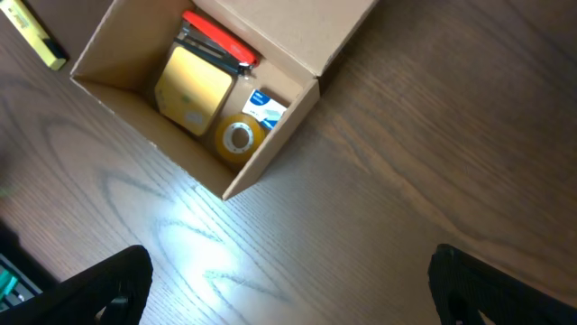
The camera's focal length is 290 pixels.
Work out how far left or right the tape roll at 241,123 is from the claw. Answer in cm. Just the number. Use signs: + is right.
-5.3
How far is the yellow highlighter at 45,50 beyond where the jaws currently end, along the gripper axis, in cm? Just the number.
31.8
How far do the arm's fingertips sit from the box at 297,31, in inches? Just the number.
7.9
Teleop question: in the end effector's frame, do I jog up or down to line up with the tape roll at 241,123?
down
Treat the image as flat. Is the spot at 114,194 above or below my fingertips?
above
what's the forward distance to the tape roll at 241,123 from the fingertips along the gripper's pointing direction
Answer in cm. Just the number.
25.0
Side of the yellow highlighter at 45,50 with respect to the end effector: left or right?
left
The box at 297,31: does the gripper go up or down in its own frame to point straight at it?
up
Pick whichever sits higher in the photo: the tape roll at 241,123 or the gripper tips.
the tape roll at 241,123
